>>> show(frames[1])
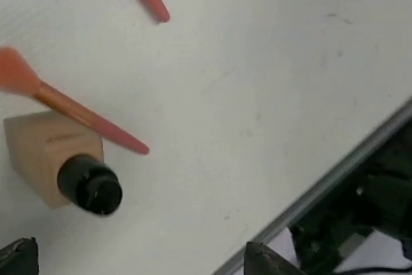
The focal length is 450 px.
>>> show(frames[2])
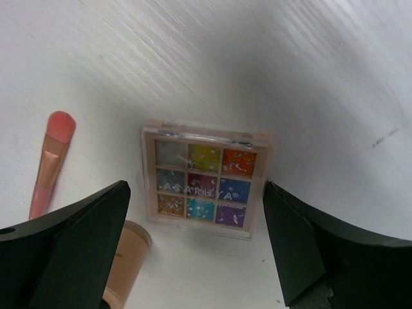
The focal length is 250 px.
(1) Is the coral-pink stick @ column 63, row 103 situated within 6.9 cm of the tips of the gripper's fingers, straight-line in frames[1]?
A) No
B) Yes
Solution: A
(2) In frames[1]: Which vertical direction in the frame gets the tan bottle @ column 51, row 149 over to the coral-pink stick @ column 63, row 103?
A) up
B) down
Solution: A
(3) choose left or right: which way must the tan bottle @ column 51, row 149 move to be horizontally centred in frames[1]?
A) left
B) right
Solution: B
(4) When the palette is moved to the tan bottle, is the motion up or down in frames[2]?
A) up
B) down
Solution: B
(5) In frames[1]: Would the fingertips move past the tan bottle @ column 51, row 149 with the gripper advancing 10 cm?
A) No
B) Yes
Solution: B
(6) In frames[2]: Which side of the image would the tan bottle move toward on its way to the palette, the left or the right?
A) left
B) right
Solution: B
